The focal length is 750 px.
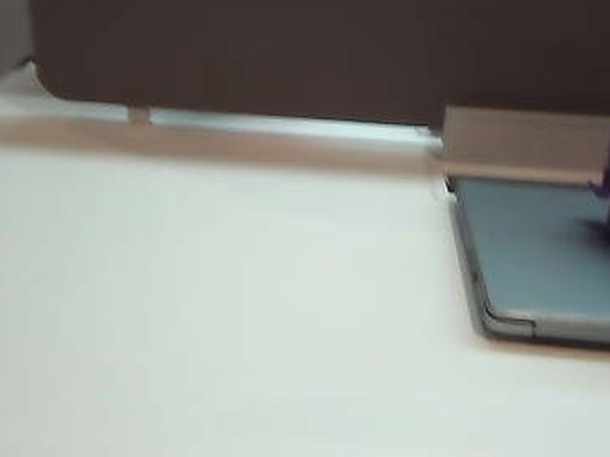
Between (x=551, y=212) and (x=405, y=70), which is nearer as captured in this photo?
(x=551, y=212)

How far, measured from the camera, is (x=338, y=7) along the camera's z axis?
0.721 meters

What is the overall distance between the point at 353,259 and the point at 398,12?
293 mm

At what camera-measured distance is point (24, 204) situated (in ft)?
1.968

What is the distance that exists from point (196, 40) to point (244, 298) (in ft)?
1.171

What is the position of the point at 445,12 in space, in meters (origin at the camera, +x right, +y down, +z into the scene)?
(0.132, -0.204, 0.715)

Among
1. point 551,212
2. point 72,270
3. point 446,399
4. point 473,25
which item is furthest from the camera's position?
point 473,25

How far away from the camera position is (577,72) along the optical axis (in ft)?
2.400

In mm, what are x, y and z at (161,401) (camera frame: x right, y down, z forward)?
(-73, 89, 385)

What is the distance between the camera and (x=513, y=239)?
541mm

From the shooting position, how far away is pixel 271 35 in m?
0.739

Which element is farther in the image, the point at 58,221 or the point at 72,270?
the point at 58,221

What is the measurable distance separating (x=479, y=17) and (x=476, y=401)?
43.8 centimetres

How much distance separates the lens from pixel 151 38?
750mm

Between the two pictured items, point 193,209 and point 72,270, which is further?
point 193,209

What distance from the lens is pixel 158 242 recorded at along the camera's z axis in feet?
1.810

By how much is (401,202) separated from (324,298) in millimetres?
182

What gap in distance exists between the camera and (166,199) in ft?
2.047

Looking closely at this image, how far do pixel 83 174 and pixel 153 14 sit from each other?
7.18 inches

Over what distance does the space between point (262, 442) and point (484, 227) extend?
0.272 meters

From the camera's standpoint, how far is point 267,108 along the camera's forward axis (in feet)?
2.539

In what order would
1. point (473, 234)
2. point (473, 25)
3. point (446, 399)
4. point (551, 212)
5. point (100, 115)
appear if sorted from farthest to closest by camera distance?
point (100, 115) > point (473, 25) > point (551, 212) > point (473, 234) > point (446, 399)

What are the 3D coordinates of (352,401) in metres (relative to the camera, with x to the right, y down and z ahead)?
(0.025, 0.091, 0.390)
